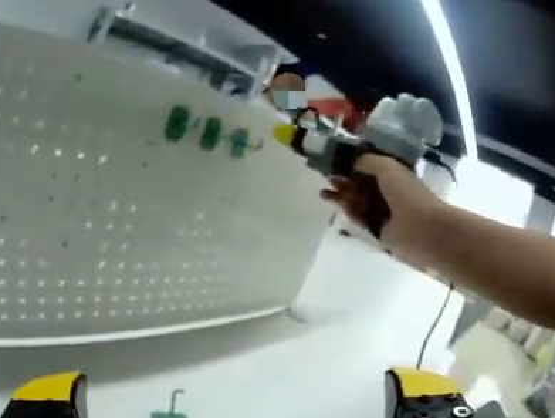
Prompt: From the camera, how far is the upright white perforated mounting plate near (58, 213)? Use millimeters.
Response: The upright white perforated mounting plate near (58, 213) sits about 261 mm away.

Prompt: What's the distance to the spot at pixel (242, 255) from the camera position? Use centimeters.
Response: 50.3 cm from the camera.

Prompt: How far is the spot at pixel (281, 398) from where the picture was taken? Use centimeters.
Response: 38.5 cm from the camera.

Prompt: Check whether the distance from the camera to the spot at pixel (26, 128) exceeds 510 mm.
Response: No.

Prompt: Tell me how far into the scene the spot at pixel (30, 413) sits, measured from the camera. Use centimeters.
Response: The depth is 5.3 cm.

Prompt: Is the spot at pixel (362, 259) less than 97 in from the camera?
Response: Yes.

